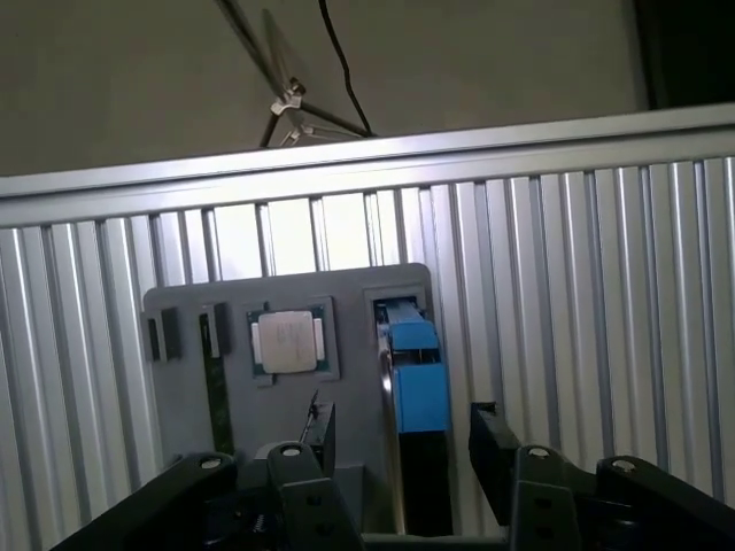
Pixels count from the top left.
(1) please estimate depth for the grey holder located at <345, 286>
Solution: Its depth is about 319 millimeters.
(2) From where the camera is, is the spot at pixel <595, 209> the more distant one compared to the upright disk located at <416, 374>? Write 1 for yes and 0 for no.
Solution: 1
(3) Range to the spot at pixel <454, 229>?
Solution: Maybe 326 millimeters.
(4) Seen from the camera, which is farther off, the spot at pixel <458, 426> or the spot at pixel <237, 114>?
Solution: My answer is the spot at pixel <237, 114>.
